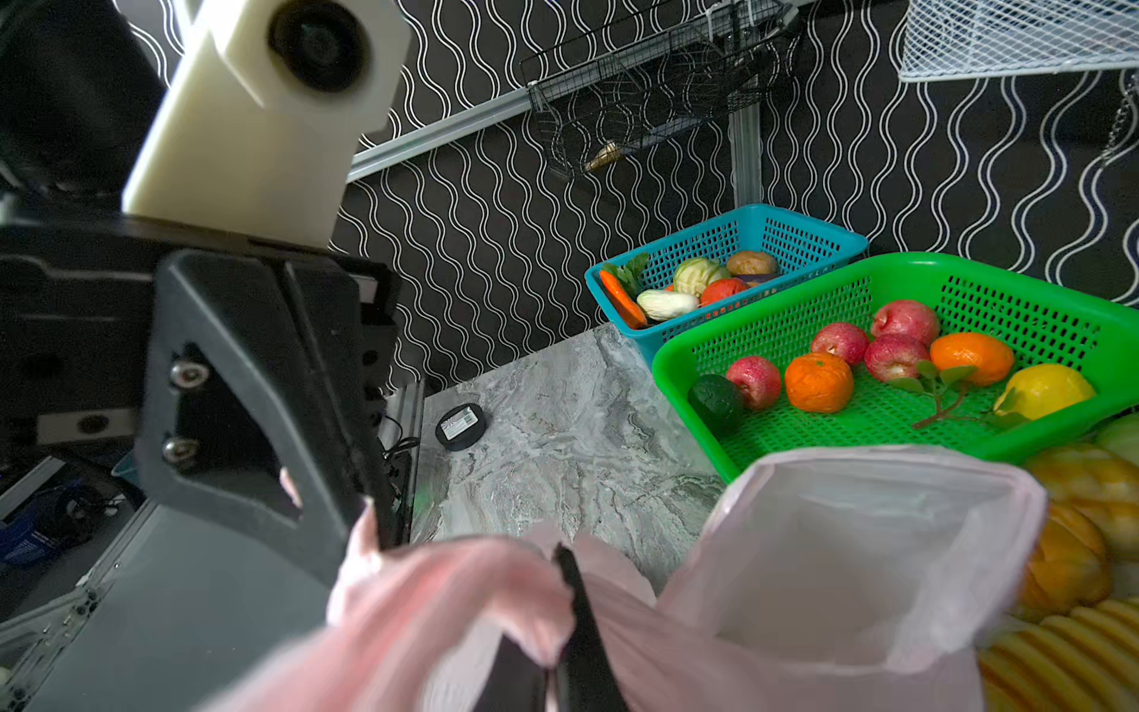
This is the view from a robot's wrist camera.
The Euclidean distance from the red toy fruit at column 753, row 372 to the green fruit basket at column 765, row 332 measures 2.6 inches.
The width of the red toy fruit at column 753, row 372 is 2.0 inches.
In this image, the depth of the red toy fruit at column 753, row 372 is roughly 18.7 inches.
